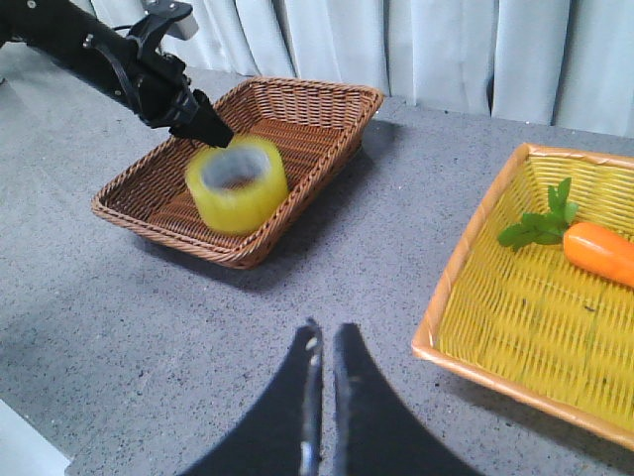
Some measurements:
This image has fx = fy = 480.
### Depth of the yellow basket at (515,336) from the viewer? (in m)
0.414 m, roughly.

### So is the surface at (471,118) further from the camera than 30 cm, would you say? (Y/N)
Y.

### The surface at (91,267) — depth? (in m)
Looks like 0.587 m.

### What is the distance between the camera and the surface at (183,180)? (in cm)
About 65.9 cm.

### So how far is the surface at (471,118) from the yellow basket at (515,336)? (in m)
About 0.372 m.

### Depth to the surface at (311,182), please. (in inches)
About 20.9 in.

